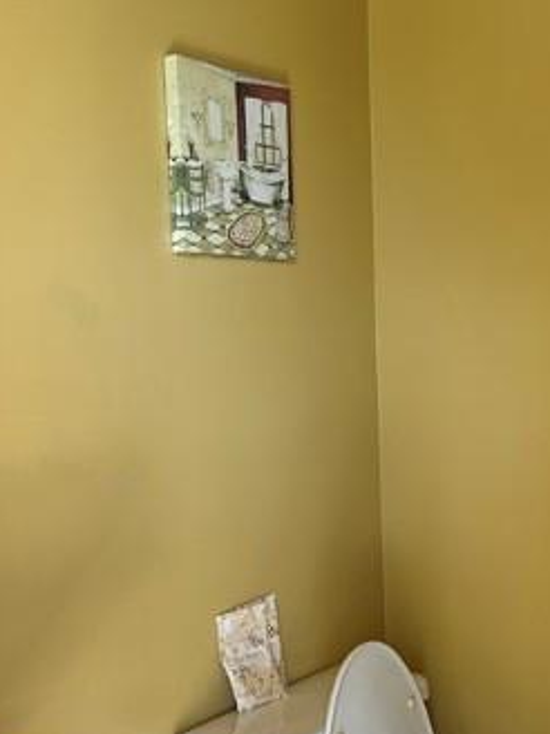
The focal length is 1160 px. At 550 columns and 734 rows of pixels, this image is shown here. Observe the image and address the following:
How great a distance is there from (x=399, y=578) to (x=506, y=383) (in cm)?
51

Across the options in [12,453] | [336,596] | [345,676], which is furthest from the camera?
[336,596]

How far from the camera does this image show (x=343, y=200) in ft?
8.12

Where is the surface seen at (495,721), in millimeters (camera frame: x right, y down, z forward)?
(468, 753, 2413)

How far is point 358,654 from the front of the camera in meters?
2.07

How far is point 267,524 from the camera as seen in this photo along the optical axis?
87.6 inches

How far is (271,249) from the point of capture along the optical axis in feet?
7.31

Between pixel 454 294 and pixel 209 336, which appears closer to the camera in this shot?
pixel 209 336

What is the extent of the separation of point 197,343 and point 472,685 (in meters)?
0.99

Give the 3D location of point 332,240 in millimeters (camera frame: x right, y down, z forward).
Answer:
(120, -261, 2434)

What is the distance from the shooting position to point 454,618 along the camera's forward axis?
2.47 m

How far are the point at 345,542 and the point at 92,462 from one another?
2.56 feet

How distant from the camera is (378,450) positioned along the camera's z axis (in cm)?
257

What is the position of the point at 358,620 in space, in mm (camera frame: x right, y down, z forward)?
(181, 548, 2478)

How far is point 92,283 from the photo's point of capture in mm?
1850

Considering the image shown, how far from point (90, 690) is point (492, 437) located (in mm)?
1016

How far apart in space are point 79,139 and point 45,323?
29 cm

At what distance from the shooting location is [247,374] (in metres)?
2.18

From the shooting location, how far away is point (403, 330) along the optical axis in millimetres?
2541

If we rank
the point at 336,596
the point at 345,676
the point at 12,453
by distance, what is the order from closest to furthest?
1. the point at 12,453
2. the point at 345,676
3. the point at 336,596

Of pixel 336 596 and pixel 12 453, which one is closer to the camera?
pixel 12 453

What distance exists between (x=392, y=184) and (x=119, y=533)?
1.07m

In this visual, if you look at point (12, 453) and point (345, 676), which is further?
point (345, 676)
